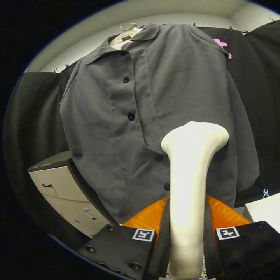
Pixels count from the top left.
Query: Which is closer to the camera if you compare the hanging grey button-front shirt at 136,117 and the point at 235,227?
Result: The point at 235,227.
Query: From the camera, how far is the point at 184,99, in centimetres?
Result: 23.1 centimetres.
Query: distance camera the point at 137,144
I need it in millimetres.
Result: 271 millimetres.
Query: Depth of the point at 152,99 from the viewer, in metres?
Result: 0.256 metres.
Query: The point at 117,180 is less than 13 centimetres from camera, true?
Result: No.
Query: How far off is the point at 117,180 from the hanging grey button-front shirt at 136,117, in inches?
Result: 6.6 inches.
